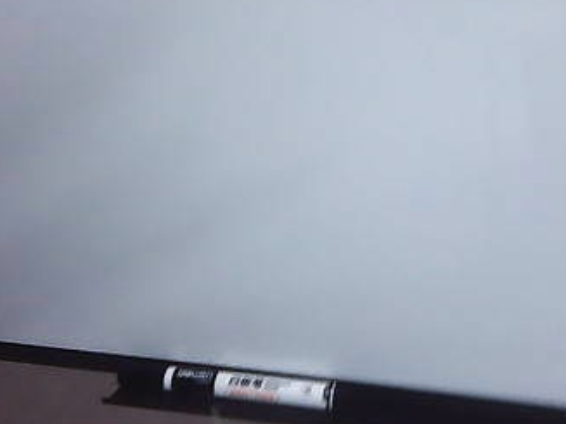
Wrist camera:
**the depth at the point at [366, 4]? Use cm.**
38.1 cm.

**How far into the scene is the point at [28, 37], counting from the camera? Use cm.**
44.4 cm.

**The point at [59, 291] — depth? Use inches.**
20.8 in.

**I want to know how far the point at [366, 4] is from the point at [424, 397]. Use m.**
0.242 m.

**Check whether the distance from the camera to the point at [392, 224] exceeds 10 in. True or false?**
True.

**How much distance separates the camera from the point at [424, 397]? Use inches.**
18.9 in.

